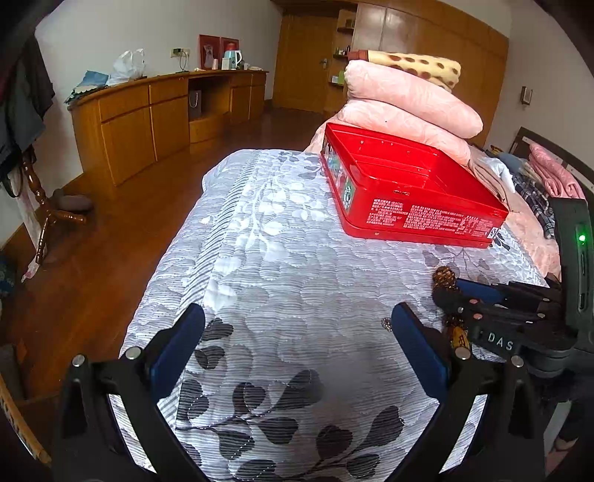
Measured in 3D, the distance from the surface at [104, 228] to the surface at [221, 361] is 120 cm.
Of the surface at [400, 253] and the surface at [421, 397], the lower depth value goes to the surface at [421, 397].
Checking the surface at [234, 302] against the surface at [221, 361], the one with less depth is the surface at [221, 361].
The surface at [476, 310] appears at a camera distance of 12 cm.
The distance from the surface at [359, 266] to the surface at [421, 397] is 13 cm.
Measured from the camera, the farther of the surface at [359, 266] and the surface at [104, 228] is the surface at [104, 228].
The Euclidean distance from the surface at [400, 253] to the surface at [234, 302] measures 17 cm.
